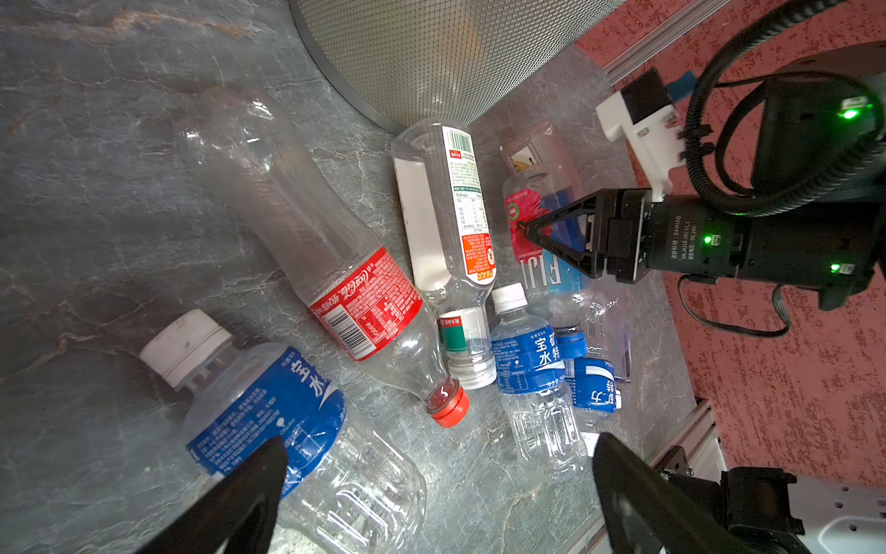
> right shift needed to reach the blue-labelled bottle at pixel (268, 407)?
No
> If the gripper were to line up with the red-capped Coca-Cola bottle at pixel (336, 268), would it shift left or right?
left
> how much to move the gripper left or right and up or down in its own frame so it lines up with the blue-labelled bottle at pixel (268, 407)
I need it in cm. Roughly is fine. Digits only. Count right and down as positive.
-8, 3
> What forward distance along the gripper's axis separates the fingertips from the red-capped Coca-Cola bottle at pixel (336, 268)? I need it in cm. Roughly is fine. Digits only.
11
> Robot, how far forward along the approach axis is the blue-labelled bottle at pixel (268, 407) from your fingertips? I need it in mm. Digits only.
42
